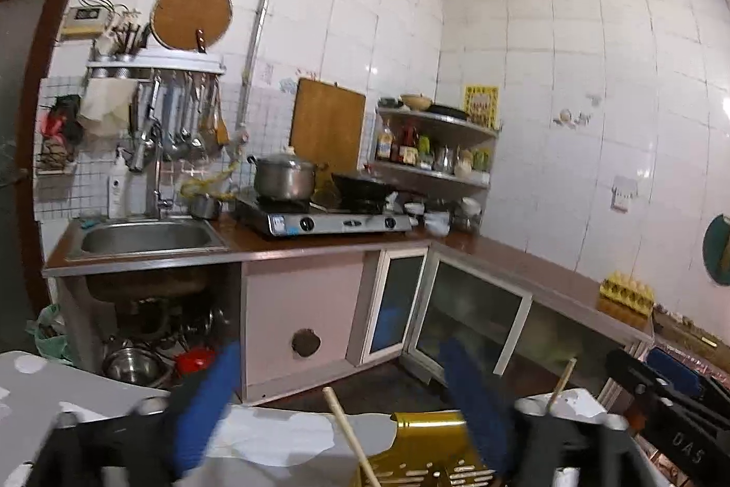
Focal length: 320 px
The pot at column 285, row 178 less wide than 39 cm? Yes.
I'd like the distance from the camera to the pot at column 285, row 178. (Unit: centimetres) 115 cm.
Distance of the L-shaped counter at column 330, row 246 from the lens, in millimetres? 1124 mm.
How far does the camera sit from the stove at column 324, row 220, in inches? 46 in.
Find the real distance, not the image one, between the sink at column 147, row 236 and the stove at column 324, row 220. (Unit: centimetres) 64 cm.
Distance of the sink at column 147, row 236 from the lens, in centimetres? 94 cm.
